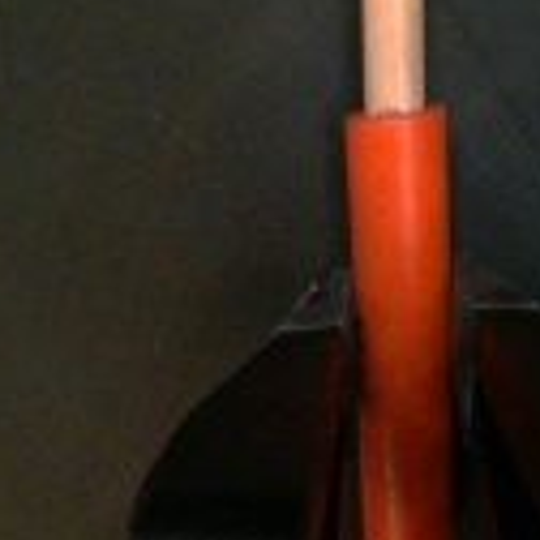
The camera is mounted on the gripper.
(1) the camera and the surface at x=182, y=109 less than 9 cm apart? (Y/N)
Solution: N
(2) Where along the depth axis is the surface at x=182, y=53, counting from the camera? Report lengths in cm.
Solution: Along the camera's viewing axis, the surface at x=182, y=53 is 12 cm out.
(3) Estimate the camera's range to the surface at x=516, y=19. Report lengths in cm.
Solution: The camera is separated from the surface at x=516, y=19 by 11 cm.
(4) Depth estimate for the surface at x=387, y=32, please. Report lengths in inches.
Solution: The estimated depth of the surface at x=387, y=32 from the camera is 4 in.
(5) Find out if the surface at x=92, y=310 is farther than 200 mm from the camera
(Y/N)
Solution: N
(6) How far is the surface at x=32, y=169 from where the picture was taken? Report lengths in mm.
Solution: The distance from the camera to the surface at x=32, y=169 is 122 mm.
